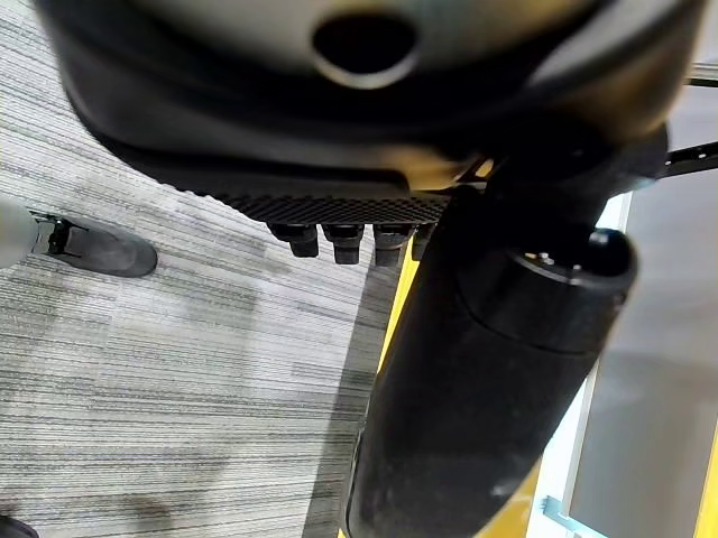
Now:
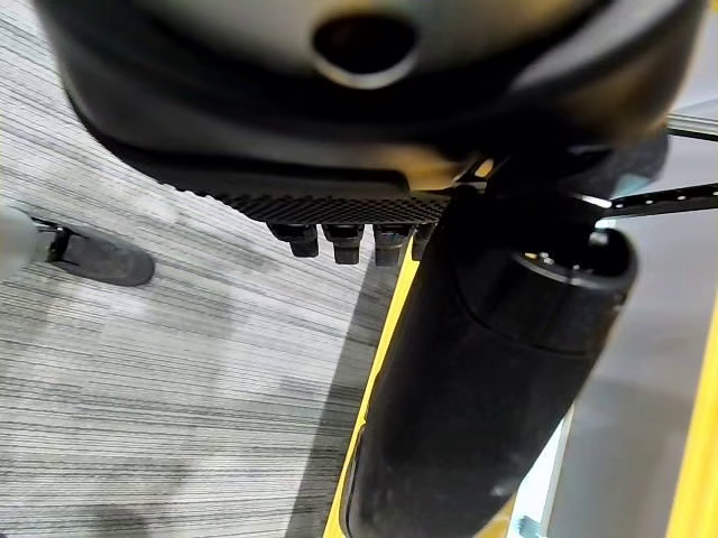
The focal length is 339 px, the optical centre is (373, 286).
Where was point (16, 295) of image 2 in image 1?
[22, 290]
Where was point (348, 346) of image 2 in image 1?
[358, 331]
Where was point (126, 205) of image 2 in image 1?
[124, 195]
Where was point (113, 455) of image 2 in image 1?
[131, 445]
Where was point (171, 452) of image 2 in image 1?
[187, 440]
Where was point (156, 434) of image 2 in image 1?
[172, 423]
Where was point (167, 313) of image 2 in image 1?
[174, 303]
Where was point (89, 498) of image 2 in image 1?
[110, 488]
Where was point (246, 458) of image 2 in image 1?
[262, 445]
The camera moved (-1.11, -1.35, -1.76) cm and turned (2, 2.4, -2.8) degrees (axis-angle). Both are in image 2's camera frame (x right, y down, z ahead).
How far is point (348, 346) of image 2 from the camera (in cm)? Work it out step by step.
In image 1: (358, 331)
Lens distortion: small
Without the rotation = (358, 331) rotated by (-2, -2.4, 2.8) degrees = (341, 342)
Parallax in x = 341 - 348 = -7 px, too small to triangulate
Depth by eye ≈ 72.7 cm
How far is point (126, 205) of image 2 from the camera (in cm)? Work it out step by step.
In image 1: (124, 195)
Lens distortion: small
Without the rotation = (124, 195) rotated by (-2, -2.4, 2.8) degrees = (109, 192)
Parallax in x = 109 - 126 = -17 px
Pixels from centre = 109 - 373 = -264 px
Depth = (focal length × move right - pixels from centre × move ahead) / parallax = (339 × (-1.11) - (-264) × (-1.76)) / (-17) = (-376.29 - 464.64) / (-17) = -840.93 / (-17) = 49.5 cm
